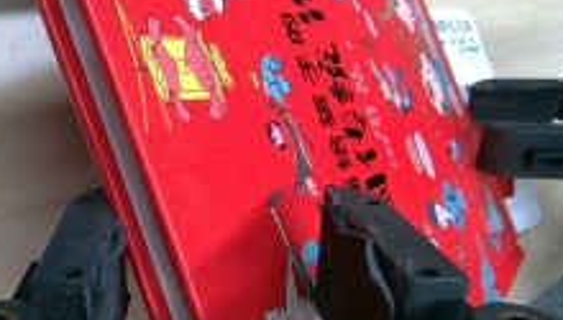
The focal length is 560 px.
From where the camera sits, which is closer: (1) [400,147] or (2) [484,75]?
(1) [400,147]

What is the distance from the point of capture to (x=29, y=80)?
180mm

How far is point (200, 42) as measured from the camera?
0.114 meters

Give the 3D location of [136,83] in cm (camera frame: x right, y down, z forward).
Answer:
(-2.4, -1.3, 9.0)

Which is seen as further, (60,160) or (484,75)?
(484,75)

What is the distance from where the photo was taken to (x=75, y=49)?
0.289ft

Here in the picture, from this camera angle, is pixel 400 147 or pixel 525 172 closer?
pixel 400 147

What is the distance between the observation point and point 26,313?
66mm

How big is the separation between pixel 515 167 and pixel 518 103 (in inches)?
1.85

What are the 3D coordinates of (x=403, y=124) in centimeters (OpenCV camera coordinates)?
(4.3, -1.3, 21.8)

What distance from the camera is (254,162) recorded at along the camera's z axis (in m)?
0.114

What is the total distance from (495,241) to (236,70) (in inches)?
6.80

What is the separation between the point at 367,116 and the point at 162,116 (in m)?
0.113

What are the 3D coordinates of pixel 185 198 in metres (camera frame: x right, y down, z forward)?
(-0.016, 0.006, 0.089)

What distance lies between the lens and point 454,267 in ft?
0.264

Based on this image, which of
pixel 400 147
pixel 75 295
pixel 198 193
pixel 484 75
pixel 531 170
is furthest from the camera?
pixel 484 75

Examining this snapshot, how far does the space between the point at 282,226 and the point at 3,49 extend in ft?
0.407

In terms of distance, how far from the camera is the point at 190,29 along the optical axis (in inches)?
4.42

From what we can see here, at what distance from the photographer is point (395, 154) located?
200 mm

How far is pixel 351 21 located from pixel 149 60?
0.135 metres

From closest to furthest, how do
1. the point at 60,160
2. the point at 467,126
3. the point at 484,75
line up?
the point at 60,160 → the point at 467,126 → the point at 484,75

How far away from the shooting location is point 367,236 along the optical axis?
89 millimetres
